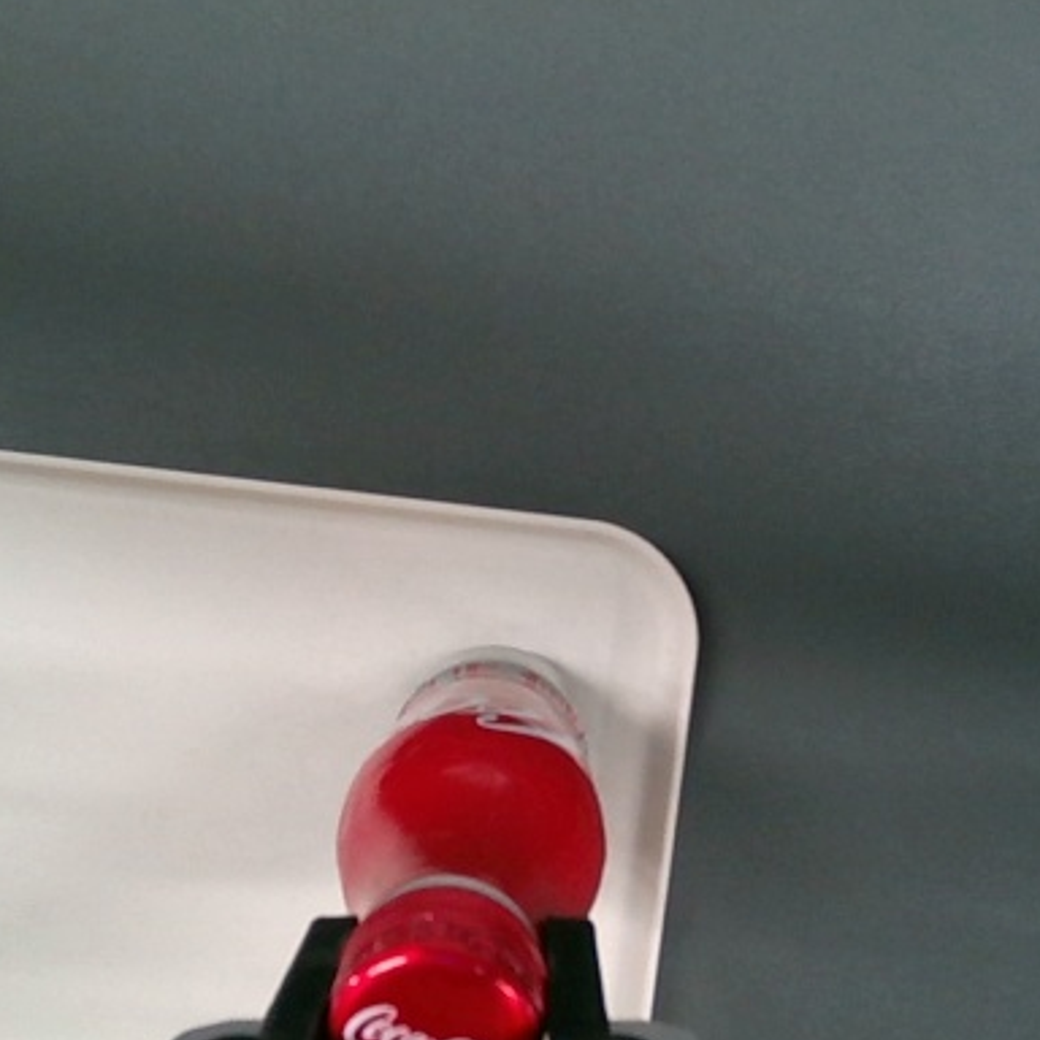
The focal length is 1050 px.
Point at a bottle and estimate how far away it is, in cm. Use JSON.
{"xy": [469, 821], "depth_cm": 16.2}
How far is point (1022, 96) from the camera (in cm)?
31.9
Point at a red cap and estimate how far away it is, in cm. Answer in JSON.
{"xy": [440, 989], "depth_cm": 11.8}
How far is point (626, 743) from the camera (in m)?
0.32
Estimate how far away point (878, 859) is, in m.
0.32
